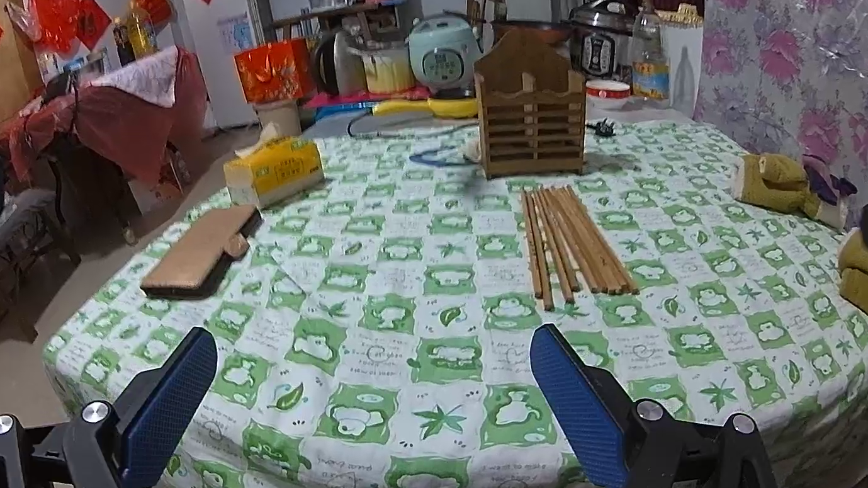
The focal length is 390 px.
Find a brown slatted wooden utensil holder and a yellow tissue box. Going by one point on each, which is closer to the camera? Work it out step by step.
Brown slatted wooden utensil holder: at (532, 103), depth: about 45.4 cm
Yellow tissue box: at (281, 169), depth: about 51.3 cm
Depths: 45.4 < 51.3
Closer to the camera: brown slatted wooden utensil holder
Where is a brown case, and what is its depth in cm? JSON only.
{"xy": [190, 271], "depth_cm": 35.6}
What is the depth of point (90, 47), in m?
1.92
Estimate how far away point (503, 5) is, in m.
2.10
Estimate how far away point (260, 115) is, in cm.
213.4
